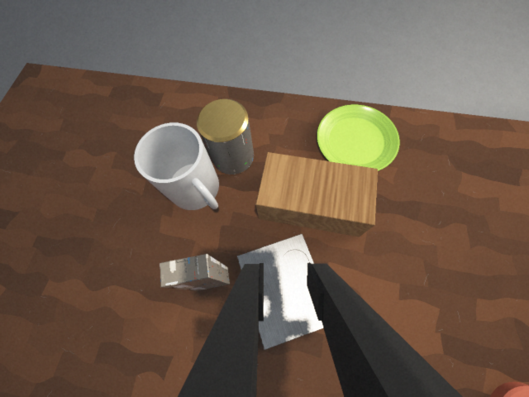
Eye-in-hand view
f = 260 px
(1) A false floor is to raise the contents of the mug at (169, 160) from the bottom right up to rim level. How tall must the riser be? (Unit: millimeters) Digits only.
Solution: 107
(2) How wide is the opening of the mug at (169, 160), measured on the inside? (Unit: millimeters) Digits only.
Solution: 82
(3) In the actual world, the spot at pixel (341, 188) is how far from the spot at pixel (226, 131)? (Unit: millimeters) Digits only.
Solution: 179
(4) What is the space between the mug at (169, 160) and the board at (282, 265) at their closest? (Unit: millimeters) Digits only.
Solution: 78
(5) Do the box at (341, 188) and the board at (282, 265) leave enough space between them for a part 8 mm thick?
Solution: yep
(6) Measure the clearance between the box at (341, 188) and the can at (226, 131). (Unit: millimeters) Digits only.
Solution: 34
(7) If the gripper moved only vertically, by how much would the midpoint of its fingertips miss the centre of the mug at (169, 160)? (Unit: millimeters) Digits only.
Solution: 224
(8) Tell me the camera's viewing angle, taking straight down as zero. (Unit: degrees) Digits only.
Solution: 21
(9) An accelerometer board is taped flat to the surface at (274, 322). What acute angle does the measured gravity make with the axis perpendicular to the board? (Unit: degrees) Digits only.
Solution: 0
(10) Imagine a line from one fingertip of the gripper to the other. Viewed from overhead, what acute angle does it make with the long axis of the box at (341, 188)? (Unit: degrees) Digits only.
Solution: 12
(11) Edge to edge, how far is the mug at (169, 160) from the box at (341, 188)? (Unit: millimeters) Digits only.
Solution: 57
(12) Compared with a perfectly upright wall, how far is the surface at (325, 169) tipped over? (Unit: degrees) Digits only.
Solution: 90
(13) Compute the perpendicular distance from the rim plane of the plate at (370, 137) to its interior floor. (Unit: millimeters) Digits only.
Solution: 10
